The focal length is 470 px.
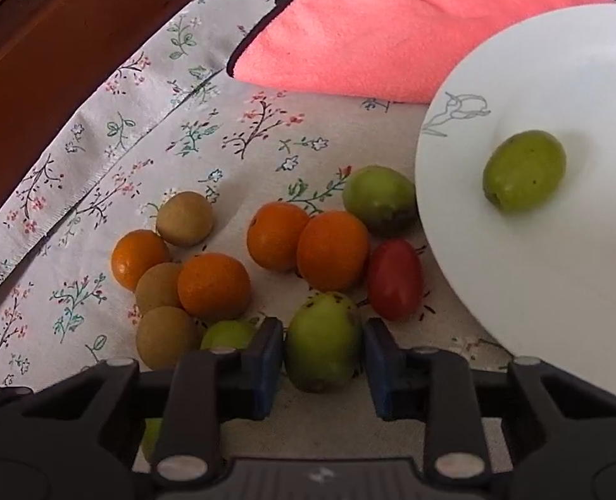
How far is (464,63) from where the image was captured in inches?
8.16

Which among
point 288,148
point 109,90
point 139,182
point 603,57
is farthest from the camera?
point 109,90

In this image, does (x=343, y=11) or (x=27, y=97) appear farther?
(x=27, y=97)

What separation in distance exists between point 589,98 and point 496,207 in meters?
0.079

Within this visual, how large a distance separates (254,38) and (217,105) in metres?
0.058

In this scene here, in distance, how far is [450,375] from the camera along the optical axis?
0.086 metres

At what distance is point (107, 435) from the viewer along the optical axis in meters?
0.068

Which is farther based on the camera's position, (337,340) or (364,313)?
(364,313)

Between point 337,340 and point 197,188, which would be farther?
point 197,188

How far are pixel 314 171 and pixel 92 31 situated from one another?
0.237m

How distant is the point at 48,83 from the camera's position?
0.313 metres

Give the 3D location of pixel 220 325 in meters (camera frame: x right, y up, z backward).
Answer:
(-0.034, -0.030, -0.182)

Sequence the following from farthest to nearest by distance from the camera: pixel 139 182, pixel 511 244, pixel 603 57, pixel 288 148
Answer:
pixel 139 182, pixel 288 148, pixel 603 57, pixel 511 244

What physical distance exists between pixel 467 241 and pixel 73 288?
0.229 m

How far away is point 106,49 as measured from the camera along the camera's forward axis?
335mm

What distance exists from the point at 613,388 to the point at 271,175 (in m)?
0.191

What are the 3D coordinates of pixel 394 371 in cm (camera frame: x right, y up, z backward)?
(1.9, -2.7, -10.1)

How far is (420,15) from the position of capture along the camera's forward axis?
23.5 centimetres

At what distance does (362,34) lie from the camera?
9.83 inches

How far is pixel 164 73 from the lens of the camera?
0.336 meters

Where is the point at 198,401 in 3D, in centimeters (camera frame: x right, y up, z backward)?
(-1.9, -2.6, -7.6)

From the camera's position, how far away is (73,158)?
1.045 ft

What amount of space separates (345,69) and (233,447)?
199 millimetres
